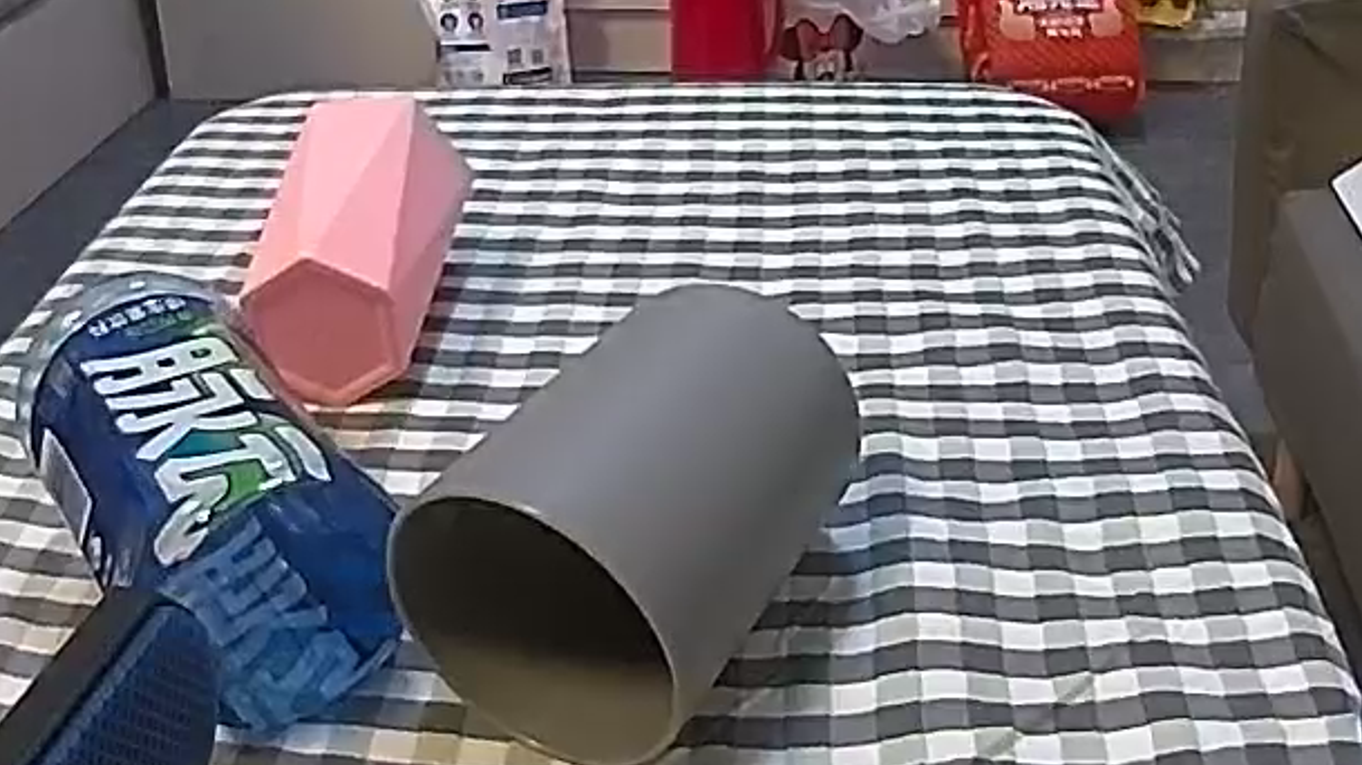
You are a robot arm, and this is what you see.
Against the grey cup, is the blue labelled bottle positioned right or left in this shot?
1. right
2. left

2

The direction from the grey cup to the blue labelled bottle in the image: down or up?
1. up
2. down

1

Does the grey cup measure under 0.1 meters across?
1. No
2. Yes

2

